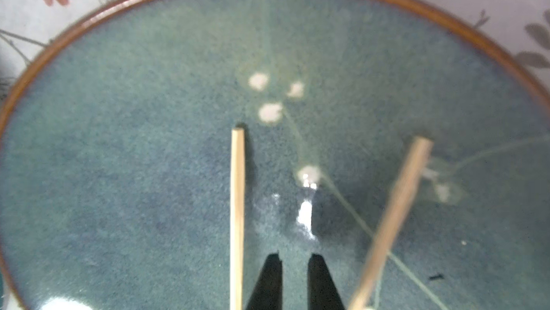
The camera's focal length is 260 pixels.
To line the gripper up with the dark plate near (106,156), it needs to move 6.8 cm to the left.
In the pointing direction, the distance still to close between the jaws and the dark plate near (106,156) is 1.5 cm.
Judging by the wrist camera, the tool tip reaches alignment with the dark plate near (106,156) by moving up.
